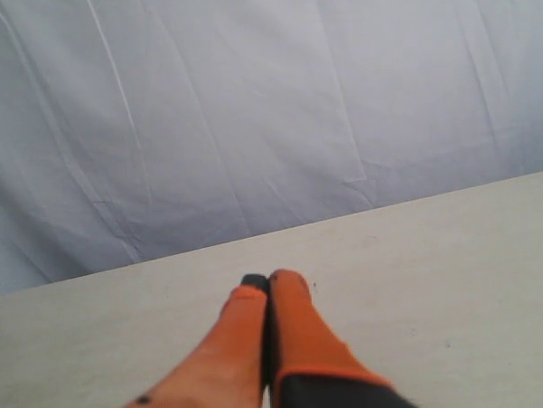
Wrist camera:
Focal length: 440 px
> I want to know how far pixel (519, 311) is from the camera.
40.7 cm.
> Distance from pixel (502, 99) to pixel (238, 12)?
46.5 cm.
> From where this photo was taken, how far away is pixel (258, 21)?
71.7 cm.
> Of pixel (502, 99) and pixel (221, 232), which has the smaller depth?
Pixel (502, 99).
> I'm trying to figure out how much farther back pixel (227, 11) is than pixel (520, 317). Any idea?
31.3 cm.
